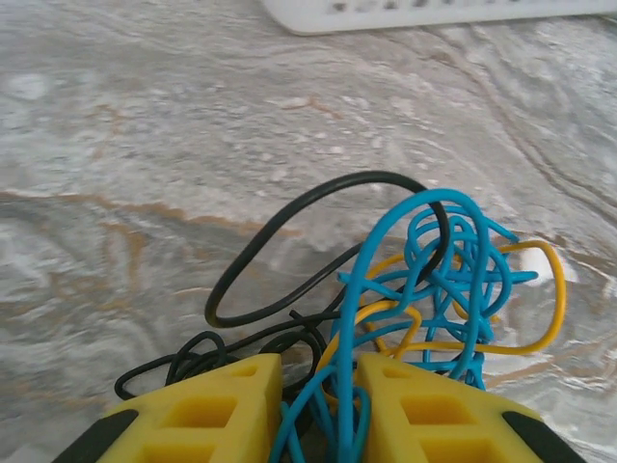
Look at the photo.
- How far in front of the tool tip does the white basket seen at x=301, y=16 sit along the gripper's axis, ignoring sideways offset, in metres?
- 0.078 metres
